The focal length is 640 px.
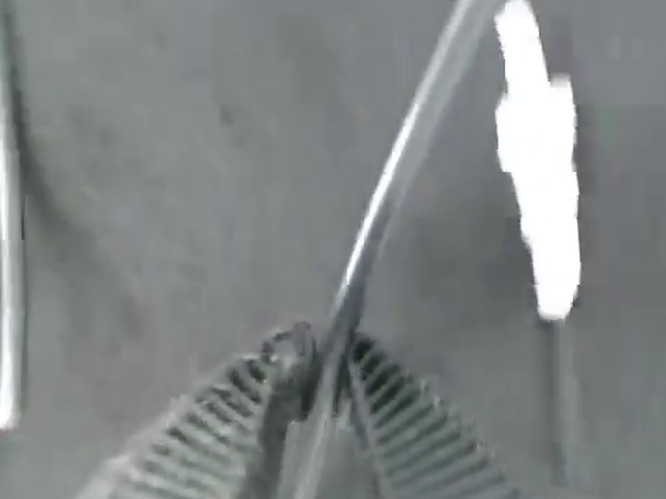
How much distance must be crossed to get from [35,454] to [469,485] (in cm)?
13.4

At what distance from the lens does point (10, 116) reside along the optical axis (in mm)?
155

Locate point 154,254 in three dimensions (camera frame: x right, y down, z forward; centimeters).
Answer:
(-4.4, 0.1, 15.9)

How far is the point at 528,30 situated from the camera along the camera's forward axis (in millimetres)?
140

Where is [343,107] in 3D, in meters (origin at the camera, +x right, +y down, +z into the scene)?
(0.002, -0.033, 0.147)

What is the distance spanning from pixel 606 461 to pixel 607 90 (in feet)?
0.299

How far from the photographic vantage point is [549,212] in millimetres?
147

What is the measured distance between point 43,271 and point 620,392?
5.73 inches

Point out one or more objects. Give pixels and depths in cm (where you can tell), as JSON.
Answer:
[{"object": "black cord", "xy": [405, 164]}, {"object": "white plug", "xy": [539, 164], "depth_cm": 14.5}]

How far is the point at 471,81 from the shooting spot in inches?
5.64

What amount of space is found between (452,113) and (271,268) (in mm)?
57

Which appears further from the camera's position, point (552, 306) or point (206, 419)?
point (552, 306)

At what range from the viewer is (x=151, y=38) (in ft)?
0.485

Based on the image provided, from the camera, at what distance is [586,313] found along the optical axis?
0.152m

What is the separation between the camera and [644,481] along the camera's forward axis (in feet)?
0.524

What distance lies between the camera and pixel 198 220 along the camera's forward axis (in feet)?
0.512

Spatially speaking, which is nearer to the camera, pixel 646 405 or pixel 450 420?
pixel 450 420
